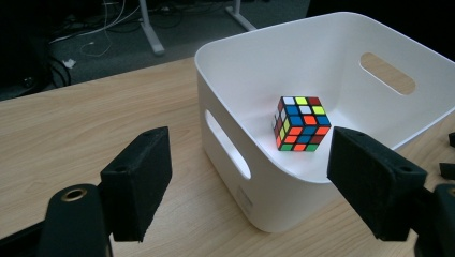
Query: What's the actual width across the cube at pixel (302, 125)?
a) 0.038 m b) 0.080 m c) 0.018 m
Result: b) 0.080 m
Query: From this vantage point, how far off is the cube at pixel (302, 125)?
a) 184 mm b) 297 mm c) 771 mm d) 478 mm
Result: b) 297 mm
